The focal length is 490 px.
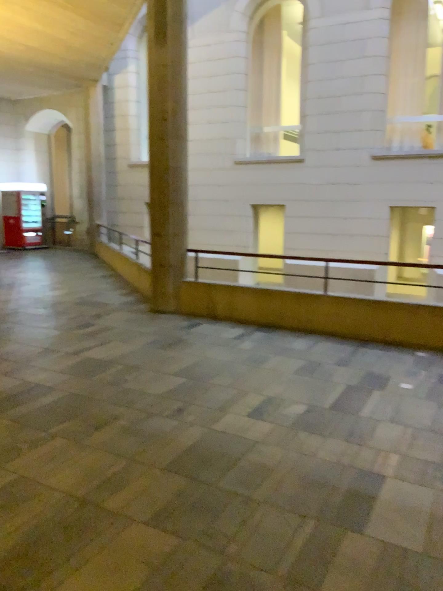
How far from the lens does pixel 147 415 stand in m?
3.60

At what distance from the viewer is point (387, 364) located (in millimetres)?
4875

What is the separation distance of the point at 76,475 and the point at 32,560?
67cm

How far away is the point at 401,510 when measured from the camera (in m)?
2.53

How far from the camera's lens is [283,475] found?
9.36 ft

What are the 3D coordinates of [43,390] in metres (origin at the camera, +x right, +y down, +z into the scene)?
(-1.44, 0.82, 4.02)

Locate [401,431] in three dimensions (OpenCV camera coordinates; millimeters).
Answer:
(1252, 987, 3416)

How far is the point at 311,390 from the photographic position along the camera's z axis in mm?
4164

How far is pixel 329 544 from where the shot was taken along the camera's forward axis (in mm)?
2268

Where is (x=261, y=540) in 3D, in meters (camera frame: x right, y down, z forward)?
(0.19, 1.17, 2.30)

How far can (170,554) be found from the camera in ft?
7.20

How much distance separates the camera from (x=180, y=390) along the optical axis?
4.11 meters

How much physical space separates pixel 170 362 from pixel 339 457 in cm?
214

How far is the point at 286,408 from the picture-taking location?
3.78m

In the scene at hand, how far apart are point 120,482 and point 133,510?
0.27 metres

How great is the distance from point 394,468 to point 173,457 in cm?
133
